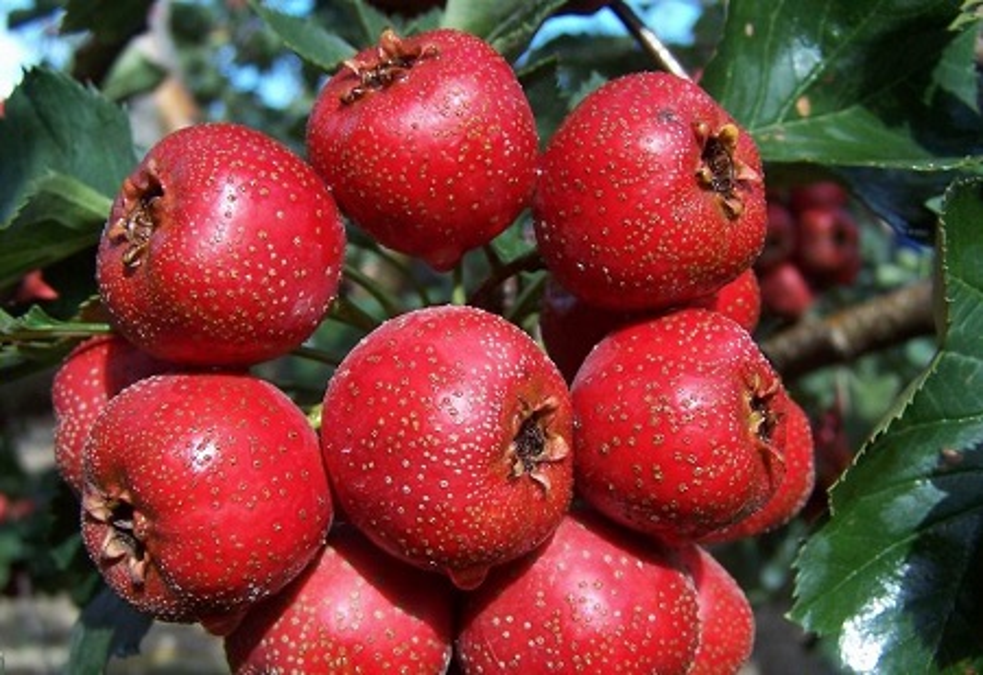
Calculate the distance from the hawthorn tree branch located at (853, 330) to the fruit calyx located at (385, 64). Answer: 12 cm.
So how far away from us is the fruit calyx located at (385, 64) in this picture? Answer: 19 cm.
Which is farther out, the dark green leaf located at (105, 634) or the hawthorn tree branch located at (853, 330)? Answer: The hawthorn tree branch.
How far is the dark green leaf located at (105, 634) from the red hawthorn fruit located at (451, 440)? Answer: 7 cm.
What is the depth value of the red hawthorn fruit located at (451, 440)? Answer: 18 cm.
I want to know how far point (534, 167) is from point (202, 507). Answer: 5 cm.
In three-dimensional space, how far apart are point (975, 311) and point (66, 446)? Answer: 10 cm.
